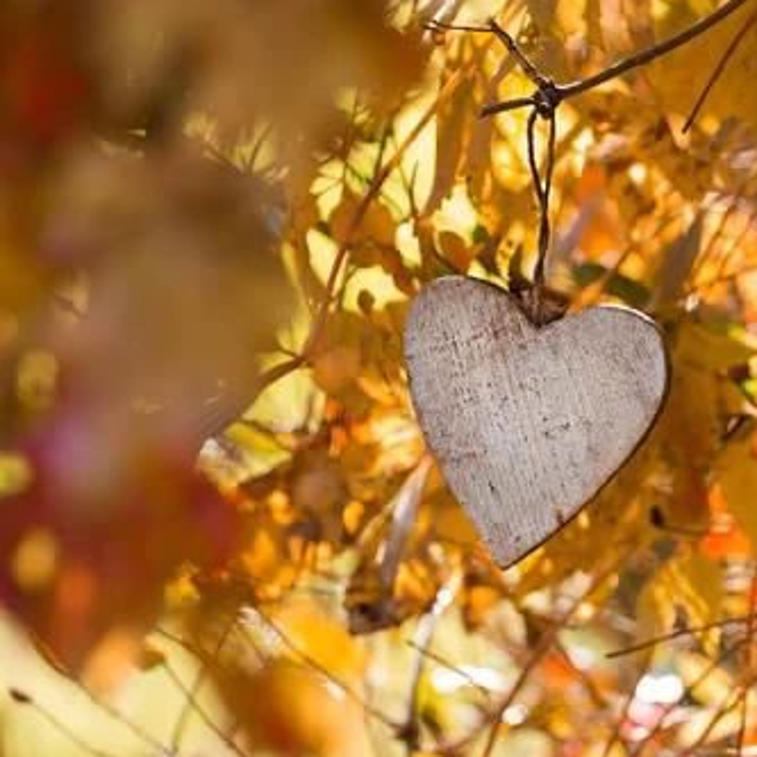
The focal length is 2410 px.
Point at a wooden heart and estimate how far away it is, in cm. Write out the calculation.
Location: (528, 405)
Endpoints: (423, 289), (603, 485)
Apparent size = sqrt((603 - 423)^2 + (485 - 289)^2) = 266 px
True size ≈ 8.2 cm
Depth = focal length * true size / apparent size = 2410 * 8.2 / 266 = 74.3 cm
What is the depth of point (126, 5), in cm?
60.5
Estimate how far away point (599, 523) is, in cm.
92.3
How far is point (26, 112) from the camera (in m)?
0.608
